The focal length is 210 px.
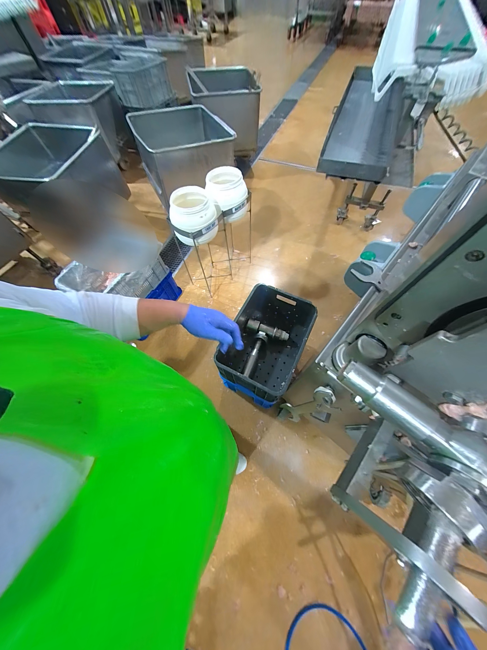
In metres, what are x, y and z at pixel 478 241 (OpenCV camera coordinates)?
(0.255, -0.091, 0.223)

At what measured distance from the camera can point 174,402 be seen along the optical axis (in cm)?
29.3

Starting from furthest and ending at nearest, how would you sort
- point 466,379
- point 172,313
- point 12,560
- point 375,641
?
point 375,641 → point 172,313 → point 466,379 → point 12,560

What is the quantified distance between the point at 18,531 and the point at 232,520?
1.300m

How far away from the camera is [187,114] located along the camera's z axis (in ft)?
5.766

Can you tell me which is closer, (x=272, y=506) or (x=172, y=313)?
(x=172, y=313)

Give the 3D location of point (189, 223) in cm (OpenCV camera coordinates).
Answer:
(-29.8, -55.5, 112.8)

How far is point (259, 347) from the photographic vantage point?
1.184 meters

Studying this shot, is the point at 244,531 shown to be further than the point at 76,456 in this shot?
Yes

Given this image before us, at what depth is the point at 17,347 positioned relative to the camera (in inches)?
6.62

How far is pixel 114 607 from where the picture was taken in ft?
0.424

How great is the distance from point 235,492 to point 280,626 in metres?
0.494

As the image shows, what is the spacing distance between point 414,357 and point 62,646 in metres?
0.401

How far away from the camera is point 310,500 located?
3.541ft

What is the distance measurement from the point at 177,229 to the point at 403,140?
1.741 m

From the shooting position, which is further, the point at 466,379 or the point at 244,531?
the point at 244,531

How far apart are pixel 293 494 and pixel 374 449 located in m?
1.007

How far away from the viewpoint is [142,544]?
0.523 feet

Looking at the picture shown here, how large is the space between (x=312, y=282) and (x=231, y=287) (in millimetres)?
680

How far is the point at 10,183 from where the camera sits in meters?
1.364

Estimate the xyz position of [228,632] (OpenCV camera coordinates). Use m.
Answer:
(-0.066, 1.327, 0.890)

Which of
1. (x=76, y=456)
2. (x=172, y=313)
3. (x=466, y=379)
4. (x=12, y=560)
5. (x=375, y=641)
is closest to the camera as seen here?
(x=12, y=560)

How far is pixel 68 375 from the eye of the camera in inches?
7.54
